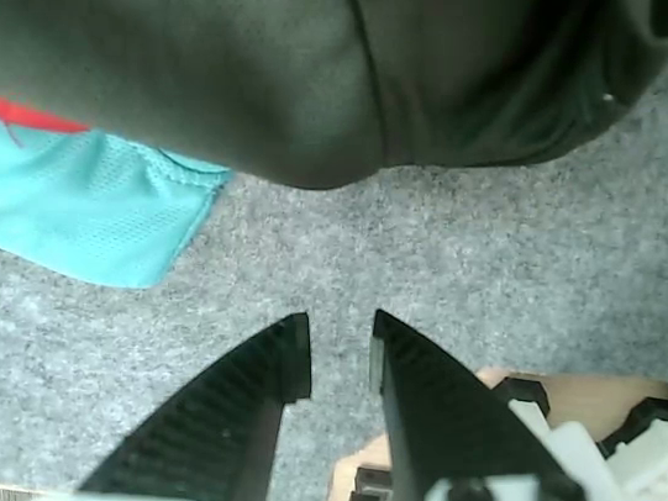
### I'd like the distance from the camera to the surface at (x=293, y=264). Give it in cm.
Around 17.8 centimeters.

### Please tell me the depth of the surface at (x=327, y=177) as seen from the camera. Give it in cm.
Around 11.1 centimeters.

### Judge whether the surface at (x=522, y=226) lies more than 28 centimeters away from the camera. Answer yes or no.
No.

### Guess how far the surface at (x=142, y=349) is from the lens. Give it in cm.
Around 19.3 centimeters.

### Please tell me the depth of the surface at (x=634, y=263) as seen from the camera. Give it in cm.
Around 17.9 centimeters.

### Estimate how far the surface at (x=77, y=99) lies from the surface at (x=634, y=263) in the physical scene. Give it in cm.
Around 16.8 centimeters.

